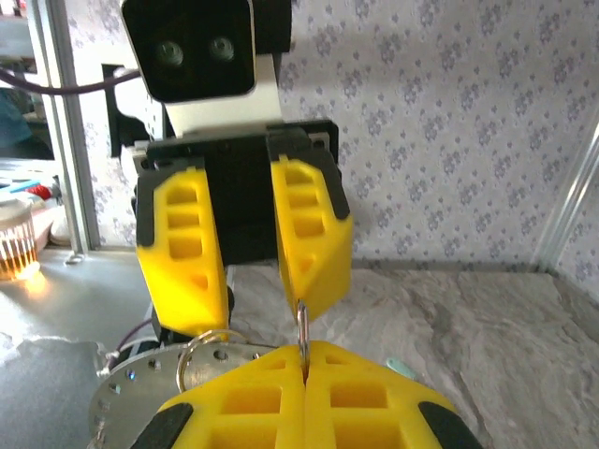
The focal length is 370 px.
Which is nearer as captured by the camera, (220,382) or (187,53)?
(220,382)

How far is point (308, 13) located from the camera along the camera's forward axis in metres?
0.604

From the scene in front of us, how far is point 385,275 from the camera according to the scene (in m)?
0.749

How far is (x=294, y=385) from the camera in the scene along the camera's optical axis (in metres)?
0.070

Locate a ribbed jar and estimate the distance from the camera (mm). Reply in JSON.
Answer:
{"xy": [14, 245], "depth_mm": 594}

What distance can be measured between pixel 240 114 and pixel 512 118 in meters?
0.724

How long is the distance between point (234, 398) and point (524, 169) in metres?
0.865

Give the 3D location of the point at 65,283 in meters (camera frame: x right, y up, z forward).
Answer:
(-0.401, -0.101, 0.618)

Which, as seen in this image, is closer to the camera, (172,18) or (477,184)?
(172,18)

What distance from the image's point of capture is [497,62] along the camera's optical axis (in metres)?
0.668

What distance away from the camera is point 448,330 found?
0.608 m

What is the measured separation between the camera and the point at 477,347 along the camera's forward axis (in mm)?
577

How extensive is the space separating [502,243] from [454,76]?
0.411 m

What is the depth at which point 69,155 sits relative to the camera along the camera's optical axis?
639 mm

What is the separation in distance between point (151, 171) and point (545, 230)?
0.941m

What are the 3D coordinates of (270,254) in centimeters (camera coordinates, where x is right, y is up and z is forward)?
(-1.5, -1.6, 19.0)

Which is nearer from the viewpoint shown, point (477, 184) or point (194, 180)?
point (194, 180)

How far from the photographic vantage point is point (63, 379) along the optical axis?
448 millimetres
